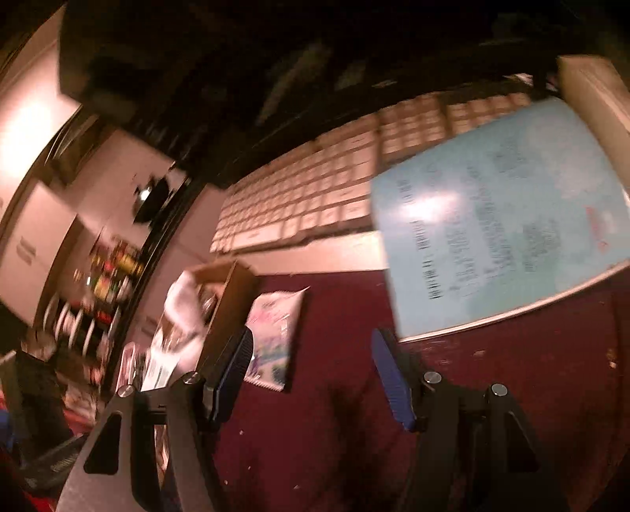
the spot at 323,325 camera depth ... 185 mm
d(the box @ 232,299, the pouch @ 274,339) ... 73 mm
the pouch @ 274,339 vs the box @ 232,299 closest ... the pouch
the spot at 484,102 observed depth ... 117 mm
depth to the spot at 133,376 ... 228 mm
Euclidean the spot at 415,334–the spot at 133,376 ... 323 mm
